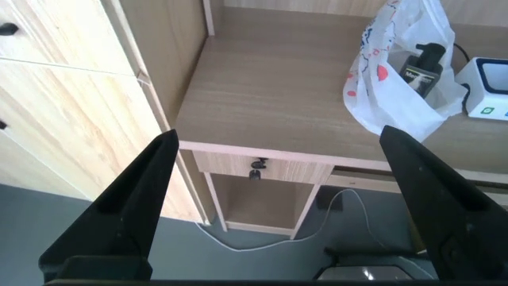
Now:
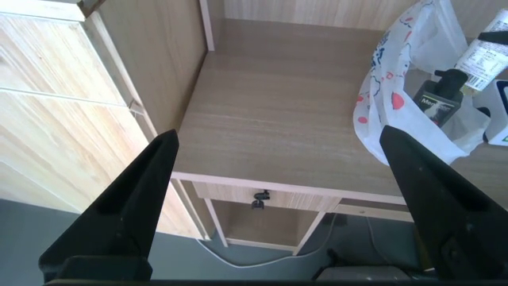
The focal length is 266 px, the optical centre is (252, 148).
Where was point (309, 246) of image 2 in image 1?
[306, 229]
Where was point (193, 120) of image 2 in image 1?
[194, 96]
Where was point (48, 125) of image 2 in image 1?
[59, 98]
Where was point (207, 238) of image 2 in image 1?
[207, 223]
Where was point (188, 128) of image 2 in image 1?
[190, 102]
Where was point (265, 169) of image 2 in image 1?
[261, 138]
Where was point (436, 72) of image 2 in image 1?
[417, 46]
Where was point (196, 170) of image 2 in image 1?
[198, 139]
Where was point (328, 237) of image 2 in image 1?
[324, 222]
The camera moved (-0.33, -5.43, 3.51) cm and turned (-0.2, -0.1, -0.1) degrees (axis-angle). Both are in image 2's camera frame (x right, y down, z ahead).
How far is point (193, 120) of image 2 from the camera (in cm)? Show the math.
Same point in image 1: (194, 96)
Lens distortion: small
Corrected for the turn = (194, 96) rotated by (0.2, 0.1, 0.1) degrees = (195, 95)
Parallax in y = 95 - 120 = -25 px
Pixels from centre = 95 - 148 = -53 px
Depth = (focal length · move down - pixels from centre · move ahead) / parallax = (266 · (-5.43) - (-53) · 3.51) / (-25) = (-1444.38 - (-186.03)) / (-25) = -1258.35 / (-25) = 50.3 cm
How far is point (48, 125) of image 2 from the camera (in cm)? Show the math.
Same point in image 1: (59, 98)
Lens distortion: small
Corrected for the turn = (59, 98) rotated by (0.2, 0.1, 0.1) degrees = (60, 97)
Parallax in y = 97 - 125 = -28 px
Pixels from centre = 97 - 148 = -51 px
Depth = (focal length · move down - pixels from centre · move ahead) / parallax = (266 · (-5.43) - (-51) · 3.51) / (-28) = (-1444.38 - (-179.01)) / (-28) = -1265.37 / (-28) = 45.2 cm
